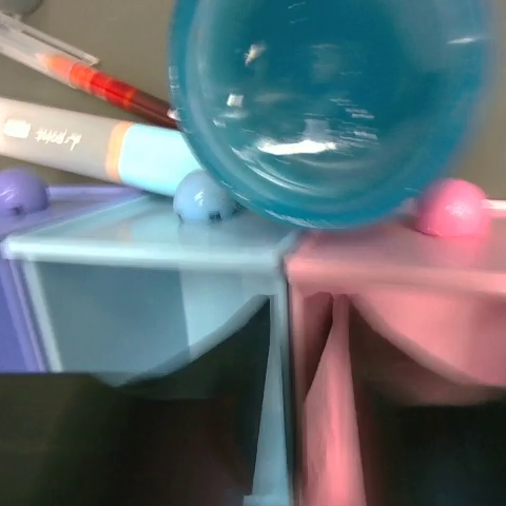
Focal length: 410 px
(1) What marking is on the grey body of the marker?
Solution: Small white lettering and a white patch
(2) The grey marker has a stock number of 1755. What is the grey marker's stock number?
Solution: 1755
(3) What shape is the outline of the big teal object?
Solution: Round
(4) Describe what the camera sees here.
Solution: A row of purple, pale blue and pink drawer-like units with knobs sits below a grey surface. A shiny teal item, a grey marker with a light blue cap and a clear pen with red inside lie along the top. Dark gripper parts reach in from the bottom.
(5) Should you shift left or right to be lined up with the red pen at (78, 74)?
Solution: left
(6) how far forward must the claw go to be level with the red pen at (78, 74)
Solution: ~0.070 meters
